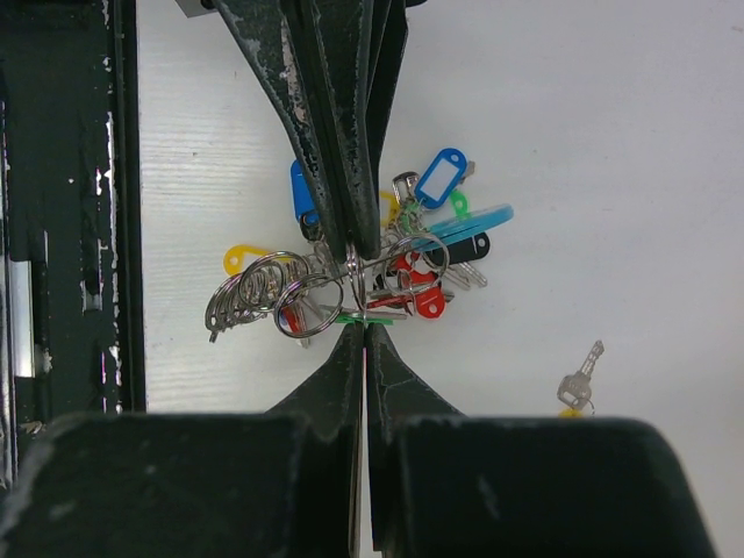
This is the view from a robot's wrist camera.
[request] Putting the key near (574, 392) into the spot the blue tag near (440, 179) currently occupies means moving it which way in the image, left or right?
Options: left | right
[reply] left
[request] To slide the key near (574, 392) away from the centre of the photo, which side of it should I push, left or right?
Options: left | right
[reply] left
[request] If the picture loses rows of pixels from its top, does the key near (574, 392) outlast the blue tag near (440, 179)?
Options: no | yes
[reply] yes
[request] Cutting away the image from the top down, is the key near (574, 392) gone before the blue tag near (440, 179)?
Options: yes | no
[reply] no
